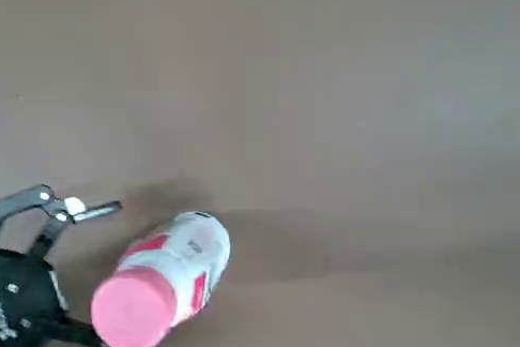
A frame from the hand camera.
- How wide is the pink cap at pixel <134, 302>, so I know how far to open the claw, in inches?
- About 1.6 inches.
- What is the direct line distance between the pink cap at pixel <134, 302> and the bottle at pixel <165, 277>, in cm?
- About 2.2 centimetres.
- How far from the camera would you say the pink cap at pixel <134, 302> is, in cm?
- About 19.9 centimetres.
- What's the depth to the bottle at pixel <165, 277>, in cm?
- About 21.4 centimetres.
